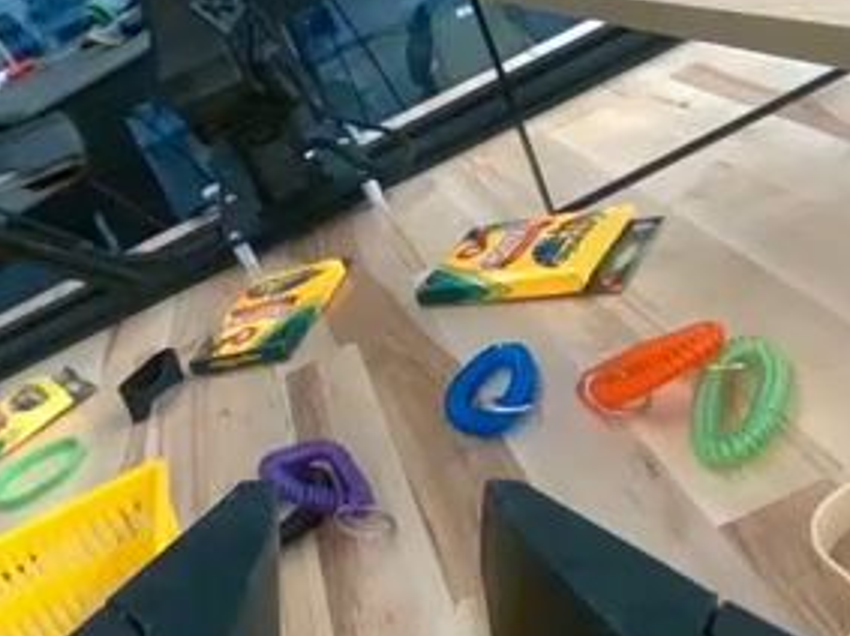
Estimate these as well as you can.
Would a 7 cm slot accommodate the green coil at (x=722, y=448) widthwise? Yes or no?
yes
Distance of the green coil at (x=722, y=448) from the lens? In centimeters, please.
About 32.9 cm from the camera.
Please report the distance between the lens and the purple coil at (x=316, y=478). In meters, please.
0.420 m, roughly.
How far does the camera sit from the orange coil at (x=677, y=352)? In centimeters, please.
It's roughly 37.8 cm from the lens.
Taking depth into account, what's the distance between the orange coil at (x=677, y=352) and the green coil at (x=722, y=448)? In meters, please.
Estimated: 0.058 m.
